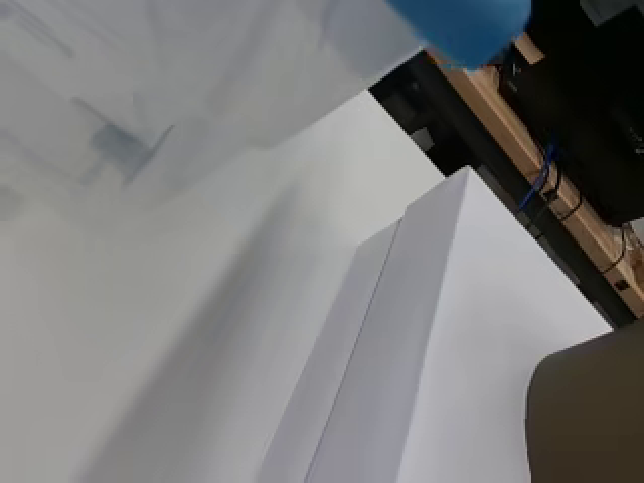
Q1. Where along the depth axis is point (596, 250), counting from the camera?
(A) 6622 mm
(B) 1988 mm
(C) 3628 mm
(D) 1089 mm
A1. D

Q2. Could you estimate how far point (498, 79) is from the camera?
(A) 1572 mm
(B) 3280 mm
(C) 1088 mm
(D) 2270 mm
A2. C

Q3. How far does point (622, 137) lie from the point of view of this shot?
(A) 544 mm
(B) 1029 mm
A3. B

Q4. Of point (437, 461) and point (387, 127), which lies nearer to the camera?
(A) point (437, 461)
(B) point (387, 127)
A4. A

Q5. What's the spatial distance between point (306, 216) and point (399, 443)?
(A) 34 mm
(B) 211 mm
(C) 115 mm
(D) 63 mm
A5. B

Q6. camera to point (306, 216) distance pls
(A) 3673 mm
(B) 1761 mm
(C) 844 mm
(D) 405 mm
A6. D

